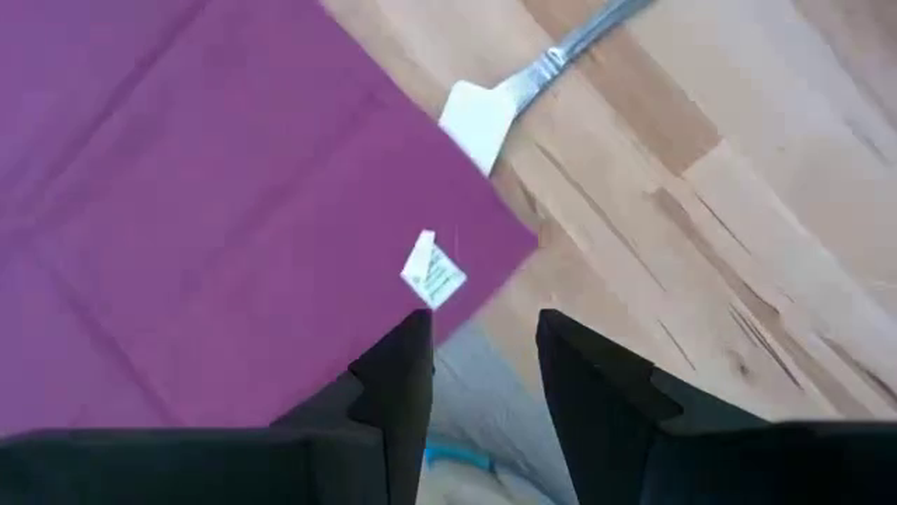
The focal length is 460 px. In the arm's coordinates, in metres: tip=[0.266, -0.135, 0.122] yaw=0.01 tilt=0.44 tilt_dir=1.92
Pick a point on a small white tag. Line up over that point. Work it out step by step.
Small white tag: at (443, 278)
Going straight down, the gripper lands at: (505, 302)
Gap right in the image ≈ -0.033 m
Gap up in the image ≈ 0.012 m
Image right, in the arm's axes = (cos(yaw), sin(yaw)) = (cos(0.01), sin(0.01)) = (1.000, 0.010)
Image up, in the arm's axes = (-sin(yaw), cos(yaw)) = (-0.010, 1.000)
Move = gap right × image right + gap up × image up = -0.033 × (1.000, 0.010) + 0.012 × (-0.010, 1.000) = (-0.033, 0.012) m
New position = tip + move = (0.266, -0.135) + (-0.033, 0.012) = (0.233, -0.123) m
Length of the move = √((-0.033)² + 0.012²) = 0.035 m
Lined up before the move (within 0.02 m)? 0.035 ≥ 0.02, so no
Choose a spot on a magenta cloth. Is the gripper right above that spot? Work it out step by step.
Magenta cloth: at (231, 174)
Going straight down, the gripper lands at: (505, 302)
Gap right in the image ≈ -0.155 m
Gap up in the image ≈ 0.071 m
Image right, in the arm's axes = (cos(yaw), sin(yaw)) = (cos(0.01), sin(0.01)) = (1.000, 0.010)
Image up, in the arm's axes = (-sin(yaw), cos(yaw)) = (-0.010, 1.000)
Move = gap right × image right + gap up × image up = -0.155 × (1.000, 0.010) + 0.071 × (-0.010, 1.000) = (-0.156, 0.069) m
New position = tip + move = (0.266, -0.135) + (-0.156, 0.069) = (0.110, -0.066) m
Length of the move = √((-0.156)² + 0.069²) = 0.171 m
Lined up (within 0.02 m)? 0.171 ≥ 0.02, so no
